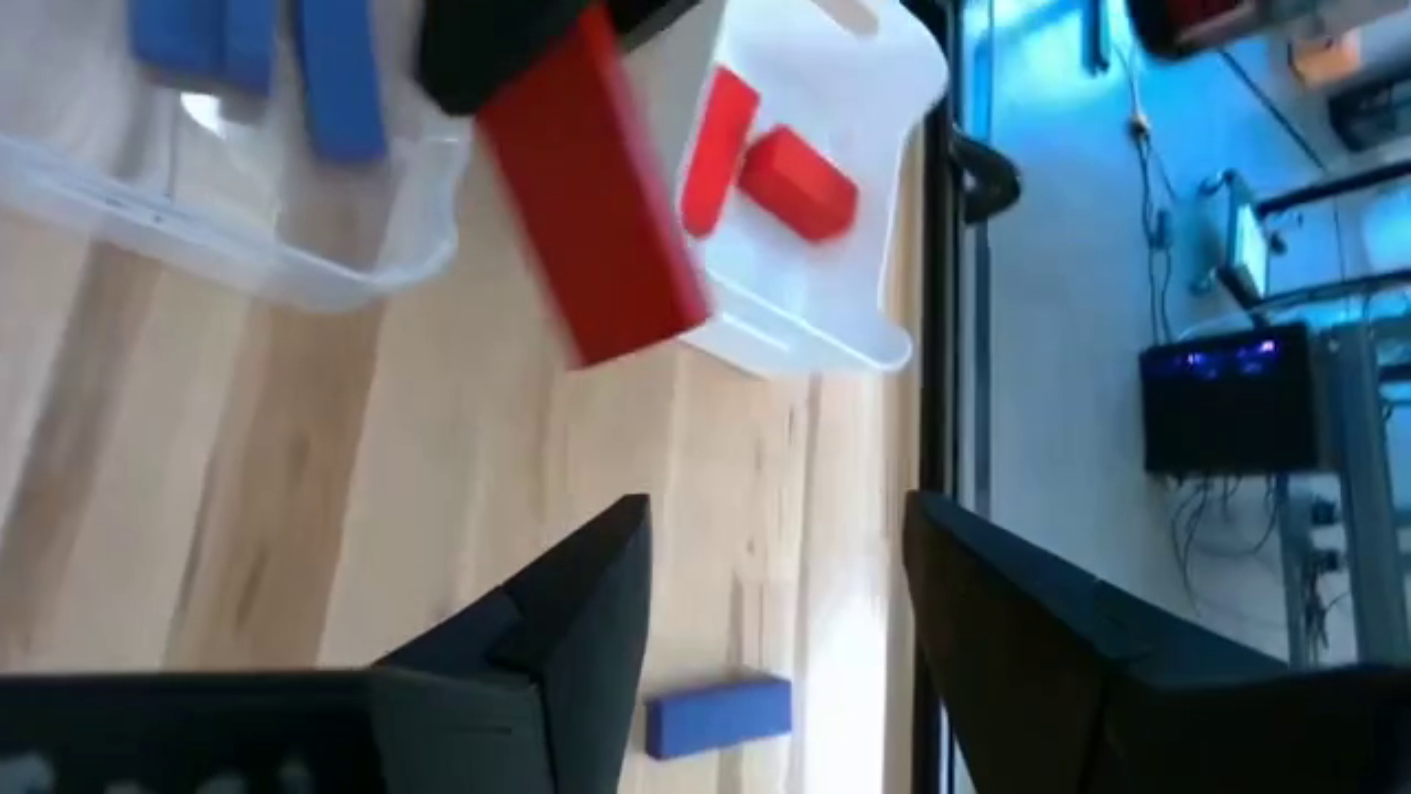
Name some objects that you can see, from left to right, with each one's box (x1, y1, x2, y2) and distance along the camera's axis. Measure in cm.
- clear plastic container: [0, 0, 470, 311], 24.8 cm
- blue block: [295, 0, 386, 165], 25.7 cm
- blue block: [646, 677, 791, 759], 31.3 cm

